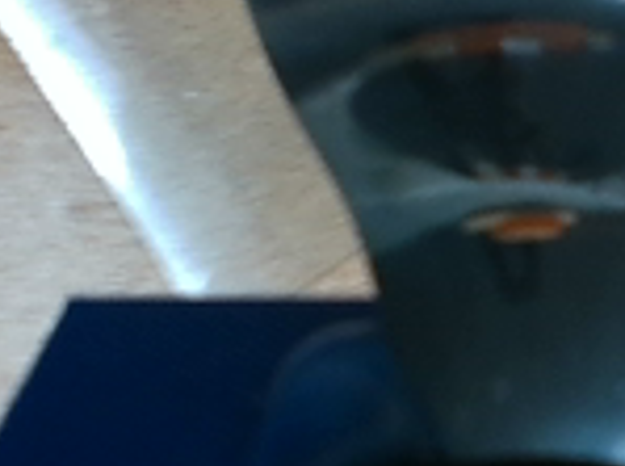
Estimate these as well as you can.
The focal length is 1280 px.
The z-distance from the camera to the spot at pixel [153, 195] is 35.7 centimetres.
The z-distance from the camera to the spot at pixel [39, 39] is 35.5 centimetres.
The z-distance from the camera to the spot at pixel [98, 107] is 35.6 centimetres.
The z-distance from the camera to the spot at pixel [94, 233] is 35.9 centimetres.
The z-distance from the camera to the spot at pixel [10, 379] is 36.5 centimetres.
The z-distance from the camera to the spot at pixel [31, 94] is 35.7 centimetres.
